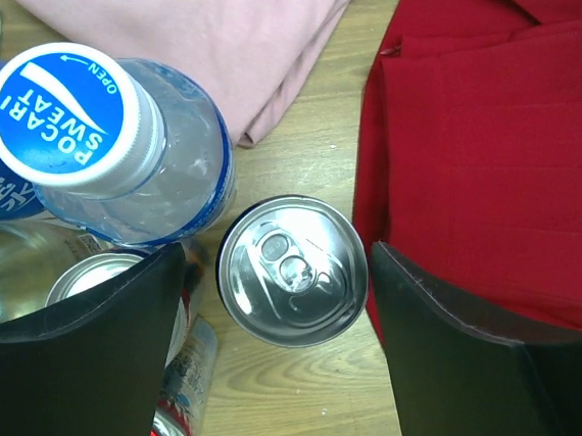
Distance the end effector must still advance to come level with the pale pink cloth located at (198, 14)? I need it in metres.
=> 0.185 metres forward.
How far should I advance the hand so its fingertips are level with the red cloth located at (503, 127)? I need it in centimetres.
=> About 13.3 centimetres, forward only.
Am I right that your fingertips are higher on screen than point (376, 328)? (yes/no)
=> Yes.
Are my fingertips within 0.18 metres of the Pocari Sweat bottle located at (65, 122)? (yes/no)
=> Yes
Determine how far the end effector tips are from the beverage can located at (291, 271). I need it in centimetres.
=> 1.2 centimetres.
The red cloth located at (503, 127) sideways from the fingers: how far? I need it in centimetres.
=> That's 15.3 centimetres right.
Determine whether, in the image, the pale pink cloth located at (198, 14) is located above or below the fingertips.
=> In the image, the pale pink cloth located at (198, 14) is above the fingertips.
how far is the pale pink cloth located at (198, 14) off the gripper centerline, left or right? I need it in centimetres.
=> It comes to 5.5 centimetres left.
